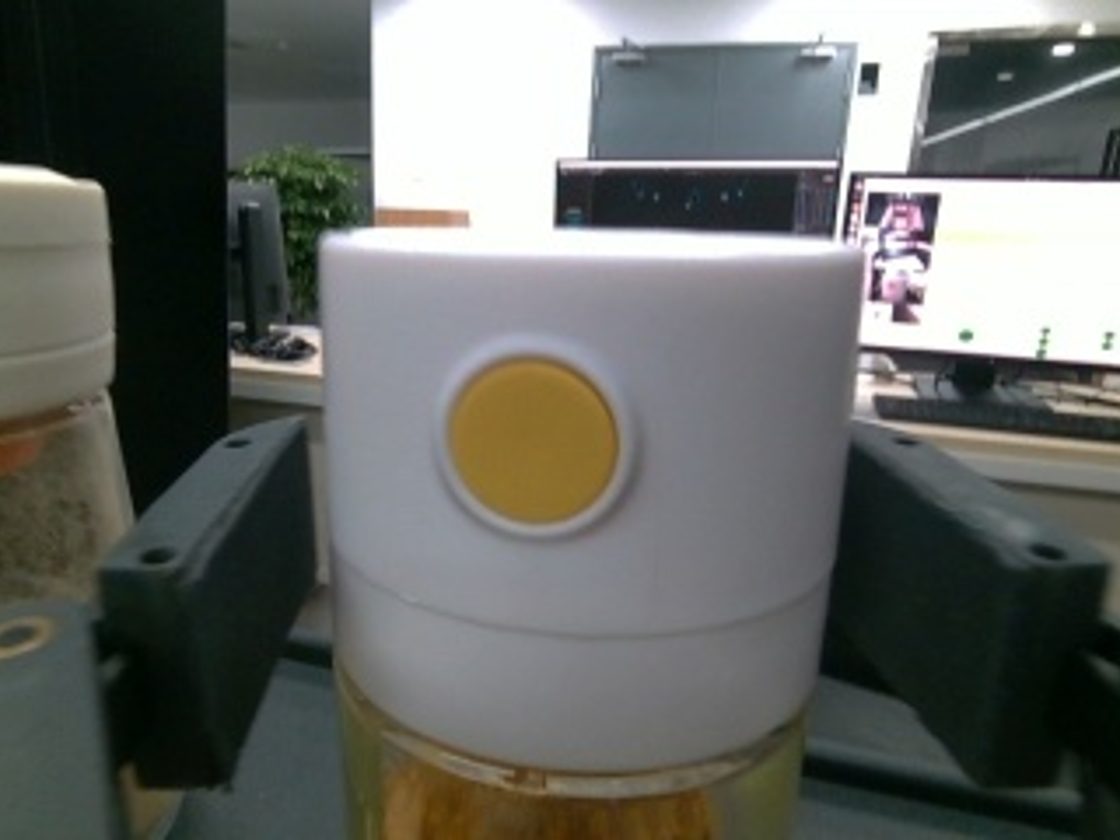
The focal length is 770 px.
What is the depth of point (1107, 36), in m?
2.540
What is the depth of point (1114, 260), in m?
1.369
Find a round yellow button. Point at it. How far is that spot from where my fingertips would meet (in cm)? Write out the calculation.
Where the fingertips would meet: at (557, 464), depth ≈ 11.2 cm
Round yellow button: at (530, 428), depth ≈ 5.9 cm
Forward = object depth − fingertip depth = 5.9 − 11.2 = -5.3 cm
Right of the fingertips ≈ -0.6 cm
Down from the fingertips ≈ -0.6 cm
Distance = √(forward² + right² + down²) = √((-5.3)² + (-0.6)² + (-0.6)²) = 5.4 cm
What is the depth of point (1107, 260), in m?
1.373
